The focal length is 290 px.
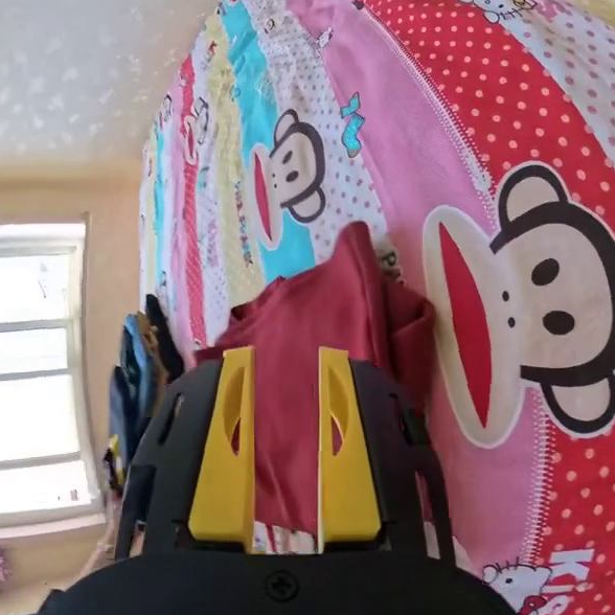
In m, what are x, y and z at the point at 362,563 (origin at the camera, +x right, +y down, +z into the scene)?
(0.012, 0.047, 0.041)

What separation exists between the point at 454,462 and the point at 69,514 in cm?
211.2

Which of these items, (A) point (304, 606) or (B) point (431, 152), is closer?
(A) point (304, 606)

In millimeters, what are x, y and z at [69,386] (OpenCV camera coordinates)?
(-1441, 423, 1352)

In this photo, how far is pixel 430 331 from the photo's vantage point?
0.271 metres

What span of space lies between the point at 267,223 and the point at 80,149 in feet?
5.276

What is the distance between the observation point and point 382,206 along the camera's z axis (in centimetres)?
32.8

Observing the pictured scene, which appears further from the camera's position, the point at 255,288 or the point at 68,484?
the point at 68,484

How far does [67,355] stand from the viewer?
1394mm

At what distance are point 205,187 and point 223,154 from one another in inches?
4.05

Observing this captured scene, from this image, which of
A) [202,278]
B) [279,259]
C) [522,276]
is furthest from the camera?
[202,278]

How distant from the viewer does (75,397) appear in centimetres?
132.4

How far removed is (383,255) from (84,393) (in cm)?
169.9

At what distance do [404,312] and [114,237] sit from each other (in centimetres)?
182.5

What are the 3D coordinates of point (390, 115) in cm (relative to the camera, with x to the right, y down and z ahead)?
(10.1, -23.0, 30.8)

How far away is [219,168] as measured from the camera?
0.632m

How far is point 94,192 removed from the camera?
1502 millimetres

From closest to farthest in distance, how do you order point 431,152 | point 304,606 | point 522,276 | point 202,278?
1. point 304,606
2. point 522,276
3. point 431,152
4. point 202,278

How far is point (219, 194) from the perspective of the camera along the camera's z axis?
622 millimetres

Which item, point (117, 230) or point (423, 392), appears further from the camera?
point (117, 230)

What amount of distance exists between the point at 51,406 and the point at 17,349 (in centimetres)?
42.6

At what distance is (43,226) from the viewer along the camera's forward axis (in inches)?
51.72

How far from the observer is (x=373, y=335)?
0.850 ft
